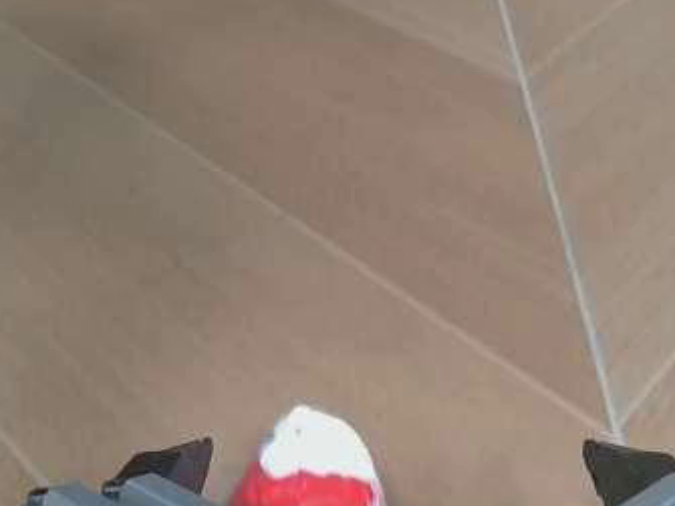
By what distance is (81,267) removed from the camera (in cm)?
34.4

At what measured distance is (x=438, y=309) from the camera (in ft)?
1.021

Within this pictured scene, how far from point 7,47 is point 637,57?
1.146ft

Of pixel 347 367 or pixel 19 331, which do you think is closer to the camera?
pixel 347 367

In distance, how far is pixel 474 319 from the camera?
1.006 ft

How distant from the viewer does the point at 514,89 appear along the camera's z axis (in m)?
0.396

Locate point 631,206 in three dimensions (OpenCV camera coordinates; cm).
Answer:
(12.7, -2.0, 33.8)

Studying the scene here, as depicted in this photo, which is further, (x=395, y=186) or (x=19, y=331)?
(x=395, y=186)

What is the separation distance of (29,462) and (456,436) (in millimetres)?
152

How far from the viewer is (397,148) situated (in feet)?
1.231

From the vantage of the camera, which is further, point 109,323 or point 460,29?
point 460,29

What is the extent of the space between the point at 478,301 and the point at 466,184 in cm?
6.6

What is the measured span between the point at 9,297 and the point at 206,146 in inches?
4.55

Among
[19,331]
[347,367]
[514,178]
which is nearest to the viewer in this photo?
[347,367]

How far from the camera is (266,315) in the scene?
317 millimetres

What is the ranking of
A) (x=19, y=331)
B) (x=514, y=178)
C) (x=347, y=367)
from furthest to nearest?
(x=514, y=178)
(x=19, y=331)
(x=347, y=367)

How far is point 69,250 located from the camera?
351 mm

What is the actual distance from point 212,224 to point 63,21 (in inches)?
8.01

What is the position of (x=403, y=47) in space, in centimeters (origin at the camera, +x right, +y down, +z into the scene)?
(3.6, -11.1, 42.8)

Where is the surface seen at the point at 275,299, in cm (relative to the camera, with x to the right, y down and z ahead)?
(-2.5, 1.9, 32.2)

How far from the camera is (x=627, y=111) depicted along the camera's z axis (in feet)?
1.241

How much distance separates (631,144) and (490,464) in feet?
0.583

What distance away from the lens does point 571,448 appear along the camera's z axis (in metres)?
0.268
